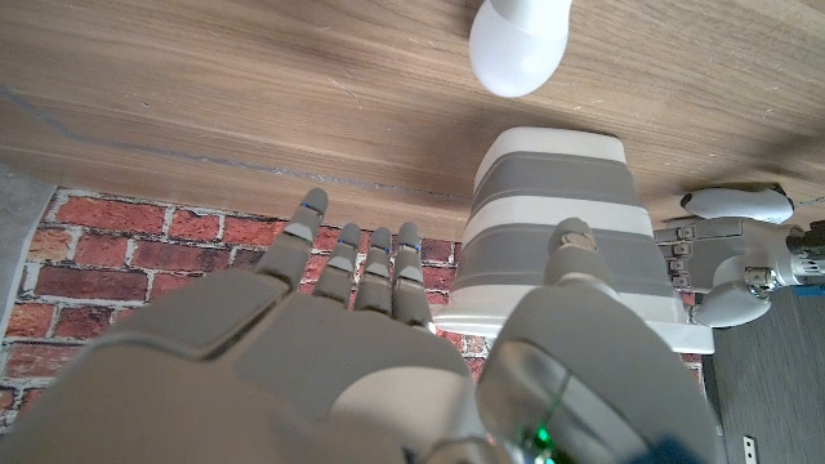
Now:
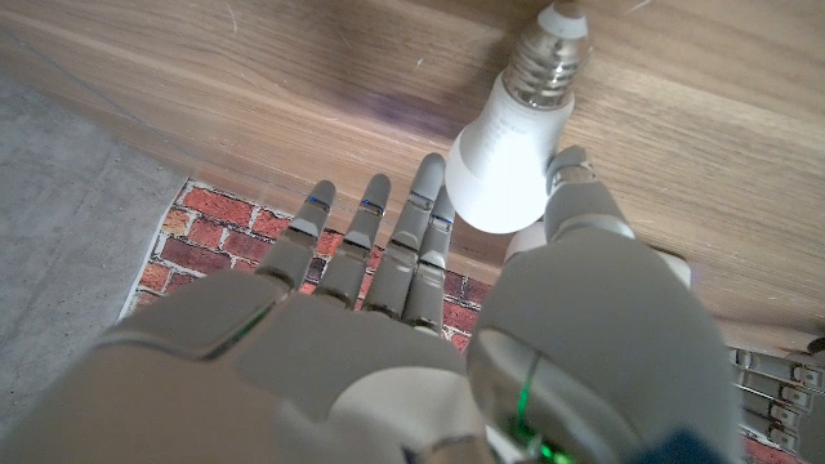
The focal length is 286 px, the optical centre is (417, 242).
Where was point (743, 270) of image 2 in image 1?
[654, 138]
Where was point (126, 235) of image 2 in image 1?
out of view
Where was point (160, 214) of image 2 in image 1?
[22, 238]
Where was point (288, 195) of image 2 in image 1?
[222, 174]
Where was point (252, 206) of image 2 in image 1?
[163, 208]
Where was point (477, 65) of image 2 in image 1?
out of view
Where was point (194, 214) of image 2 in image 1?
[77, 230]
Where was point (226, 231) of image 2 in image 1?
[132, 243]
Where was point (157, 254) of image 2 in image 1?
[29, 291]
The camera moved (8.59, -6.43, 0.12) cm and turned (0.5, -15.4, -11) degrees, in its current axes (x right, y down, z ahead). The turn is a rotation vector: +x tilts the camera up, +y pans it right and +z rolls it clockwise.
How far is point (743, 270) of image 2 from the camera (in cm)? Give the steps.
Match in image 1: (654, 138)
Lens distortion: small
Corrected for the turn = (654, 138) rotated by (-0.5, 15.4, 11) degrees = (849, 177)
Parallax in x = 849 - 743 = 106 px
Pixels from centre = 849 - 417 = 432 px
Depth = (focal length * move right - pixels from centre * move ahead) / parallax = (286 * 8.59 - 432 * 0.12) / 106 = (2456.74 - 51.84) / 106 = 2404.9 / 106 = 22.7 cm
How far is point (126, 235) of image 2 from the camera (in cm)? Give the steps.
Match in image 1: out of view, so can't triangulate
Depth by eye: about 67.5 cm
